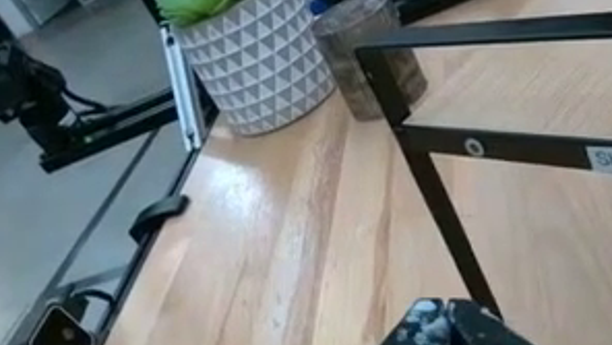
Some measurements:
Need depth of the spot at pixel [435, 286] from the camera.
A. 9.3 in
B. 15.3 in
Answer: B.
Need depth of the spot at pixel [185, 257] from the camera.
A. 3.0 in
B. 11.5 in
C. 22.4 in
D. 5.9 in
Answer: C.
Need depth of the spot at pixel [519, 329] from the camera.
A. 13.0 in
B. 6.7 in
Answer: A.
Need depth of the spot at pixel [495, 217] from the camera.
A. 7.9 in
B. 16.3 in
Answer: B.
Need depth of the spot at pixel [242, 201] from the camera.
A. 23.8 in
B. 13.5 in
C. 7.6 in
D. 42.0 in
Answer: A.
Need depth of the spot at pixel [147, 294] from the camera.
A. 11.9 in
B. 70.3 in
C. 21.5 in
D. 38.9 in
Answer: C.
